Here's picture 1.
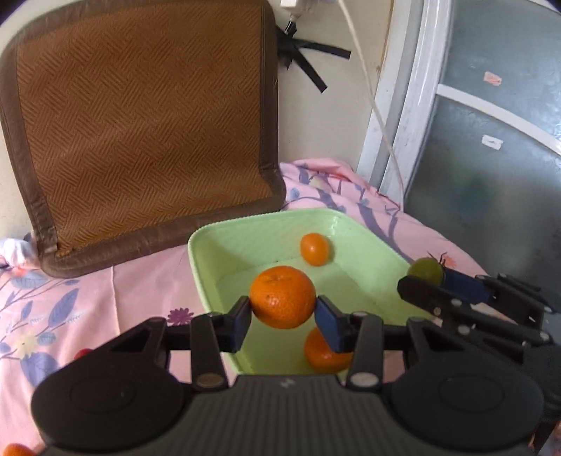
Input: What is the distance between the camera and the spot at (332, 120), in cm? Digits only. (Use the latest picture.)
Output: 45.6
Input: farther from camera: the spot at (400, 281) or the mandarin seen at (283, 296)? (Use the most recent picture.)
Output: spot at (400, 281)
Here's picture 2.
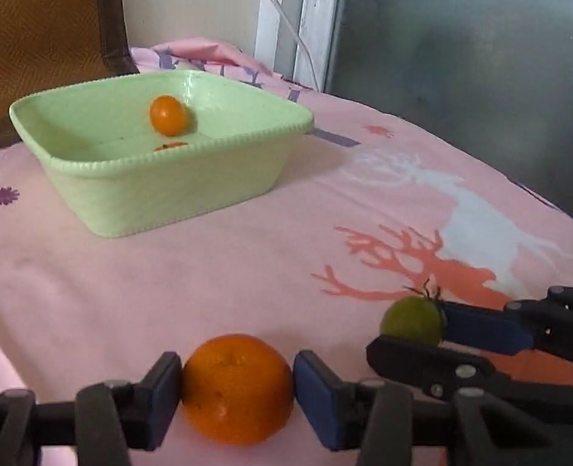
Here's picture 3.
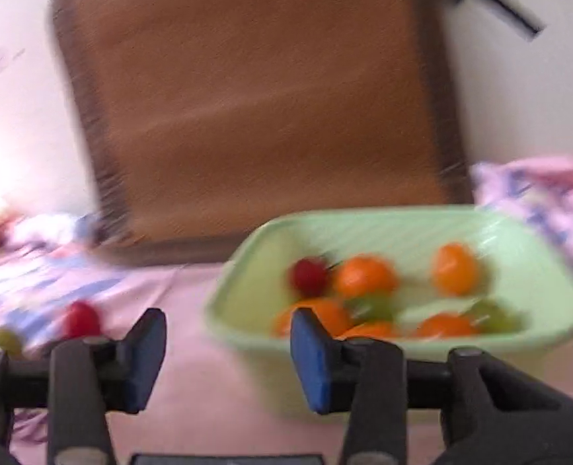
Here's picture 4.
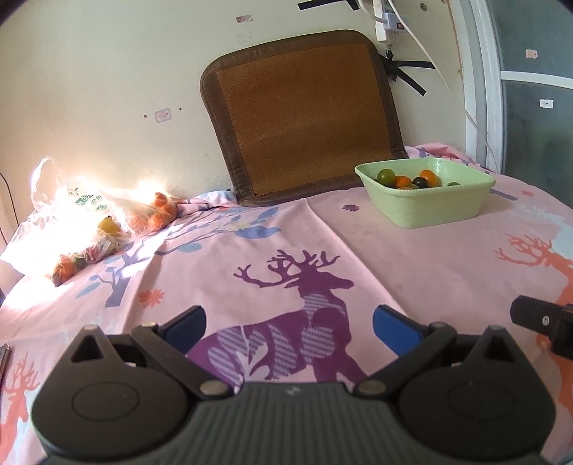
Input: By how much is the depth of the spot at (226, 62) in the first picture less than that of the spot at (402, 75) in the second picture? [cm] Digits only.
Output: 29.6
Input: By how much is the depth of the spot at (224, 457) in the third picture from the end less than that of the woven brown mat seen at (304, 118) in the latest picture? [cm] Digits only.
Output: 34.8
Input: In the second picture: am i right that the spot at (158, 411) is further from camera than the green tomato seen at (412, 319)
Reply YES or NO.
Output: NO.
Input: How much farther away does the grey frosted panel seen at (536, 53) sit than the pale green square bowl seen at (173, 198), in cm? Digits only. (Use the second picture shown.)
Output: 19.2
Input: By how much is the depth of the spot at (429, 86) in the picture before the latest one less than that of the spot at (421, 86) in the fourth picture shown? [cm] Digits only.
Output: 7.0
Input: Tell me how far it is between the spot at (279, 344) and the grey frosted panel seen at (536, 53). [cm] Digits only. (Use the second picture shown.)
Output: 45.5
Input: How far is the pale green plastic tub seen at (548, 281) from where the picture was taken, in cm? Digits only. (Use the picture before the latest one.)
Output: 22.1
